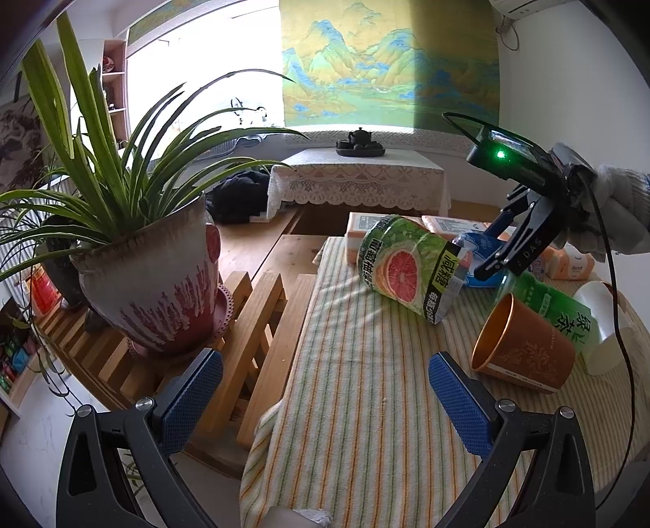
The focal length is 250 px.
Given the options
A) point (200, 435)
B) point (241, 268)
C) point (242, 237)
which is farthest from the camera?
point (242, 237)

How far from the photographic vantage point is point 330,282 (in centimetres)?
30.0

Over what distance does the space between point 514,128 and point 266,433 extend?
194.9 centimetres

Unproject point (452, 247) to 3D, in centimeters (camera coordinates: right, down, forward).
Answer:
(11.5, -2.6, 20.5)

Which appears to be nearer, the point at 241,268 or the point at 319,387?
the point at 319,387

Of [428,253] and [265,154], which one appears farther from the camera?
[265,154]

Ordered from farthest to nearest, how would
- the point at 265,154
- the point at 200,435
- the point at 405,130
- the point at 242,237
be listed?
the point at 265,154, the point at 405,130, the point at 242,237, the point at 200,435

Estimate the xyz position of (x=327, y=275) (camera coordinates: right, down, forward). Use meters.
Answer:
(0.002, -0.002, 0.315)

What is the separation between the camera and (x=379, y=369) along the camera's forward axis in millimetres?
198

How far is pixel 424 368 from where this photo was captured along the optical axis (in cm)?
19.6

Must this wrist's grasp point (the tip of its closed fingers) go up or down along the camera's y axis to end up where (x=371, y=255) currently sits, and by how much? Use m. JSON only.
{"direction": "up", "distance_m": 0.055}

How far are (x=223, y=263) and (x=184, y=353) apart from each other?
76.8 centimetres

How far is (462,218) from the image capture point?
127.9 centimetres

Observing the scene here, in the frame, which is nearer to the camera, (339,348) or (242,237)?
(339,348)

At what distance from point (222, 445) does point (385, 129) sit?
5.553 ft

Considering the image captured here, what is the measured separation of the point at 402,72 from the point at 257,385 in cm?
173.1

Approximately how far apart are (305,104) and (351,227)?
1469mm

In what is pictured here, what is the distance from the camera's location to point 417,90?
1173mm

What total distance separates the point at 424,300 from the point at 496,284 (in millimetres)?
151

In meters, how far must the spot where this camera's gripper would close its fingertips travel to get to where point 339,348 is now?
0.095

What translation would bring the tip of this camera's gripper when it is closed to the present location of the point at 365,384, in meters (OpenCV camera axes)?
(0.032, 0.052, 0.057)

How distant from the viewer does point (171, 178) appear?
0.181 m

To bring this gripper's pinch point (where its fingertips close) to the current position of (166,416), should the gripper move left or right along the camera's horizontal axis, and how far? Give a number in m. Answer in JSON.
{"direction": "left", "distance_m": 0.050}

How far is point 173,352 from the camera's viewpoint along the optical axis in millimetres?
219

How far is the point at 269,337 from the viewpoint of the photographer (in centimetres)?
30.9

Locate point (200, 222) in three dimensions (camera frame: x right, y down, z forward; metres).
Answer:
(-0.110, -0.047, 0.196)

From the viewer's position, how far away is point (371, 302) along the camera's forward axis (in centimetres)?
26.9
